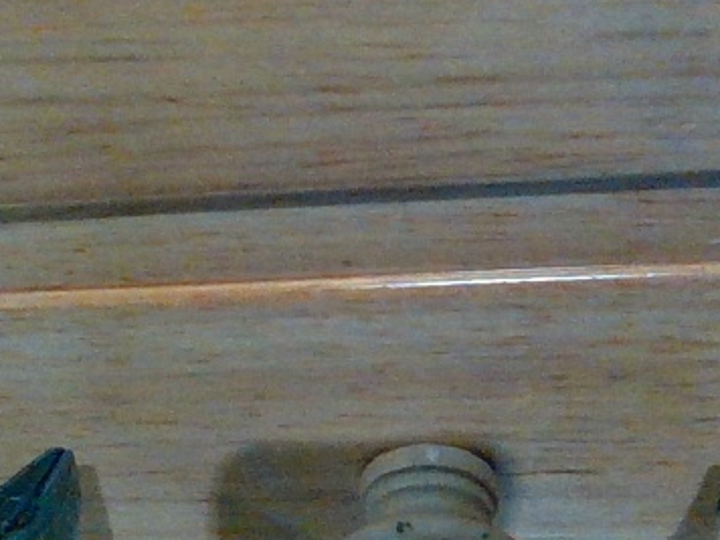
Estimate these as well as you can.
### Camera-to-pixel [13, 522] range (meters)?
0.080 m.

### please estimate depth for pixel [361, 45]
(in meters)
0.071 m.

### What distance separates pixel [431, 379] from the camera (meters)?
0.094 m.

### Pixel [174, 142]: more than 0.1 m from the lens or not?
Nope.

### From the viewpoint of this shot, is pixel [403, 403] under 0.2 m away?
Yep.

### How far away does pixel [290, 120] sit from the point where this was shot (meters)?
0.075 m.

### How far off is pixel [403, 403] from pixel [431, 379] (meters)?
0.005 m.

